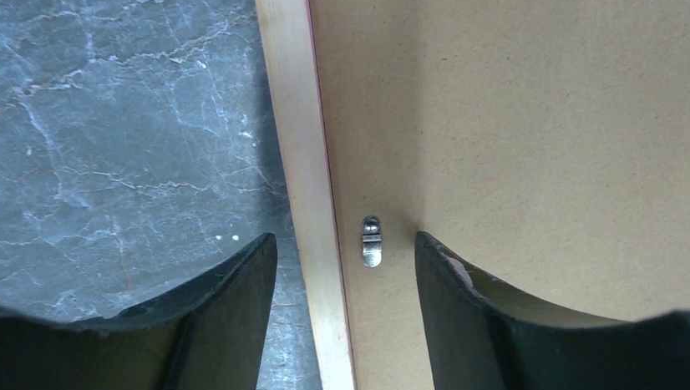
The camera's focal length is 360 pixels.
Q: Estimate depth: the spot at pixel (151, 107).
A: Looks like 13.6 centimetres.
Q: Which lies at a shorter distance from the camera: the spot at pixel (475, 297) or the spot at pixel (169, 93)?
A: The spot at pixel (475, 297) is closer to the camera.
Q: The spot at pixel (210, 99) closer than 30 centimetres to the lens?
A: Yes
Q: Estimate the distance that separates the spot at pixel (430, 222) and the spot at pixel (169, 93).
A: Looks like 11.4 centimetres.
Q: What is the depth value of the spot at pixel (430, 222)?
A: It's about 15.2 centimetres away.
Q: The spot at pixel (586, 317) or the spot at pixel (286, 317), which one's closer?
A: Pretty sure it's the spot at pixel (586, 317).
